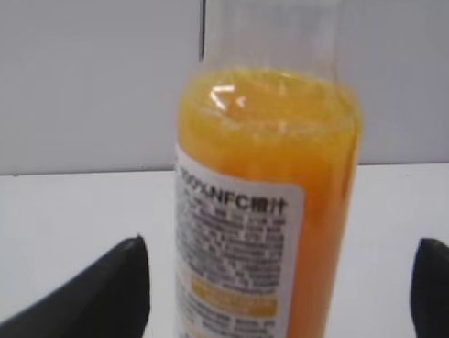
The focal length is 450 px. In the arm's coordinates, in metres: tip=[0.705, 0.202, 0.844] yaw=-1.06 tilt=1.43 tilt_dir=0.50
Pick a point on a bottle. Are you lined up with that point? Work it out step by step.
Bottle: at (265, 219)
Spot straight below the gripper: (277, 268)
Offset right in the image ~ -0.004 m
Offset up in the image ~ -0.003 m
Image right, in the arm's axes = (cos(yaw), sin(yaw)) = (cos(-1.06), sin(-1.06)) = (0.489, -0.872)
Image up, in the arm's axes = (-sin(yaw), cos(yaw)) = (0.872, 0.489)
Move = offset right * image right + offset up * image up = -0.004 * (0.489, -0.872) + (-0.003) * (0.872, 0.489) = (-0.005, 0.002) m
Target = tip + move = (0.705, 0.202) + (-0.005, 0.002) = (0.700, 0.204) m
Length of the move = sqrt((-0.005)**2 + 0.002**2) = 0.005 m
Lined up (within 0.02 m)? 0.005 < 0.02, so yes
